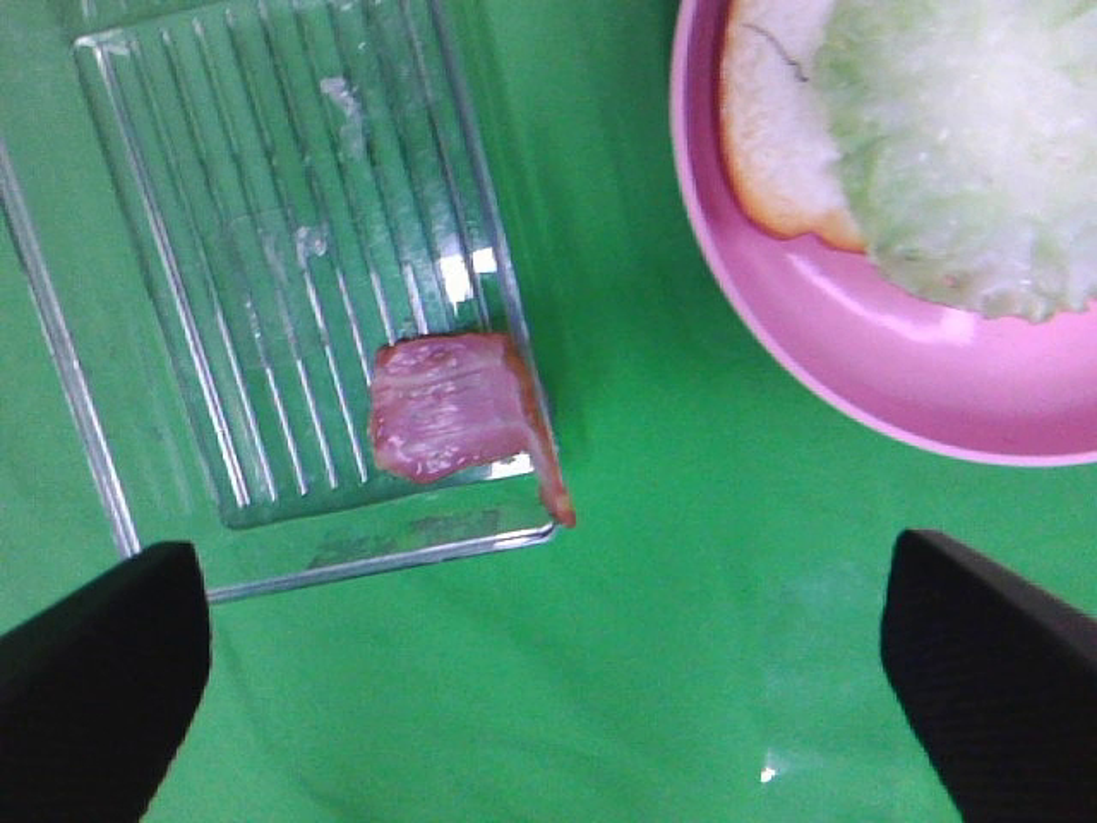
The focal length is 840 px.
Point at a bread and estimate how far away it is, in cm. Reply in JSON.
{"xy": [779, 146], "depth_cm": 24.8}
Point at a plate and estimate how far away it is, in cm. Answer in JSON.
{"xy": [957, 384], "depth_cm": 26.9}
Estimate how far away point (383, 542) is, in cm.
30.4
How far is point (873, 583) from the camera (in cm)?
29.7
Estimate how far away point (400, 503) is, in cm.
29.9
